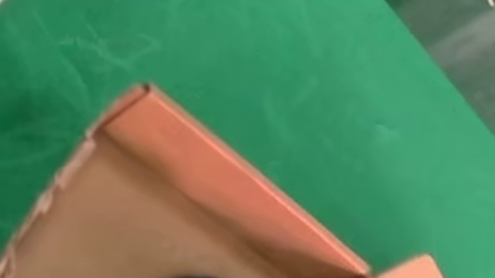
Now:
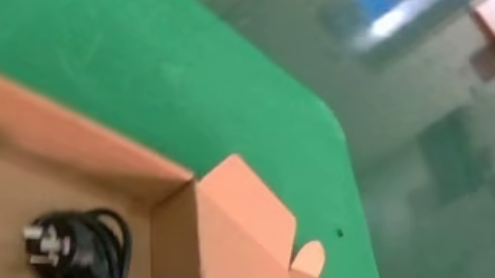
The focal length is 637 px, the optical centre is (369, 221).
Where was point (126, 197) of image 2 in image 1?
[285, 276]
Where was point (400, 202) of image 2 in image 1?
out of view
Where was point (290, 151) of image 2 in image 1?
[494, 254]
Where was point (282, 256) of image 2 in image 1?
out of view
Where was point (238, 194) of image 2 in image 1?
out of view
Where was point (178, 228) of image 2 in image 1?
out of view
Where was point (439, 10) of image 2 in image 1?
out of view
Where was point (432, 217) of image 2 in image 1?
out of view
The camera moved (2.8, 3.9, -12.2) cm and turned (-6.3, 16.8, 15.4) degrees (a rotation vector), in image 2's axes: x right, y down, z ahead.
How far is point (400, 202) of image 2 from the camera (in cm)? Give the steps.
In image 1: out of view, so can't triangulate
Estimated depth ≈ 284.6 cm
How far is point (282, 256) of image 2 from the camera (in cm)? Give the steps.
In image 1: out of view, so can't triangulate
Estimated depth ≈ 62.9 cm
